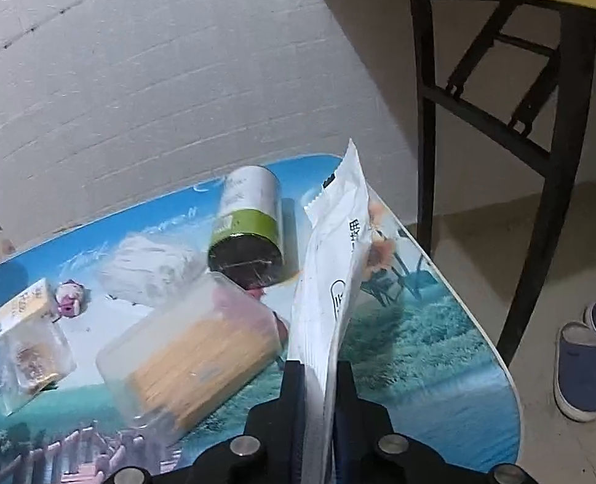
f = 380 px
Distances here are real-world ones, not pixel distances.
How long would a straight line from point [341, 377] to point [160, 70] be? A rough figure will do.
75 centimetres
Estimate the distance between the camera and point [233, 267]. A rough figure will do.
23 centimetres
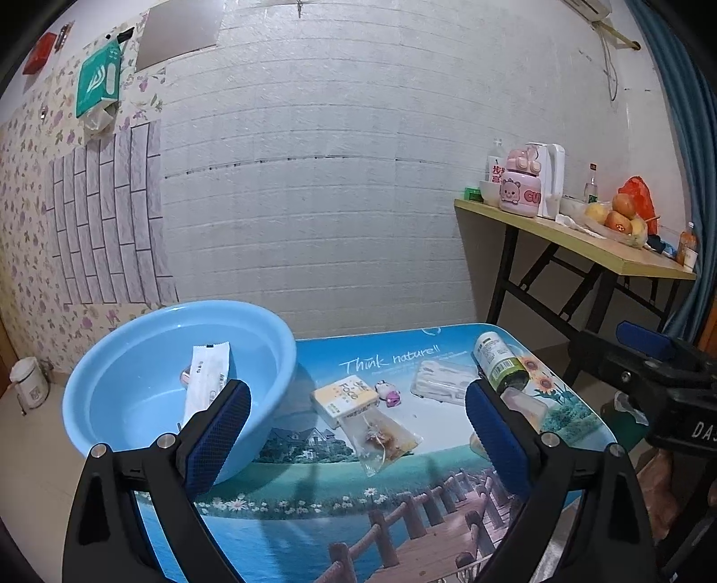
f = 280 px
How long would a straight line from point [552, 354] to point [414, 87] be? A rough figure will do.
138 centimetres
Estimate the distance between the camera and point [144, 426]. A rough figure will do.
22 centimetres
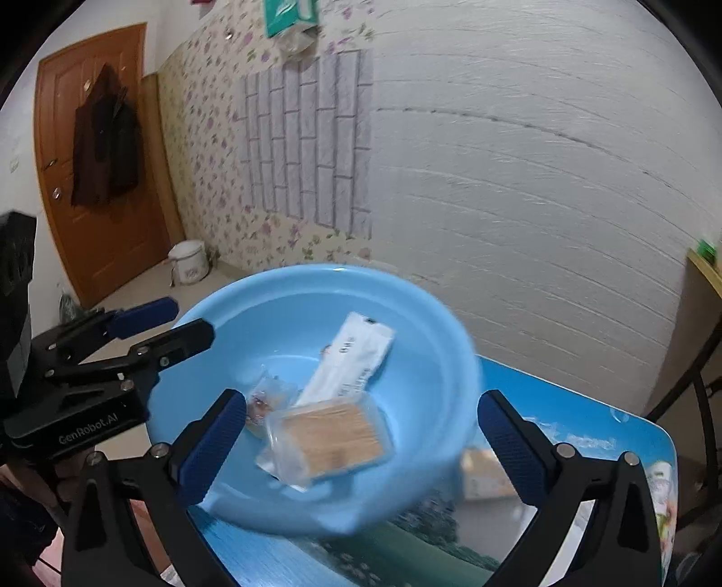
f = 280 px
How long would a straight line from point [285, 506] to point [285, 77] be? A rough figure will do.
105 centimetres
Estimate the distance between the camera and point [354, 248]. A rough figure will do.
91 centimetres
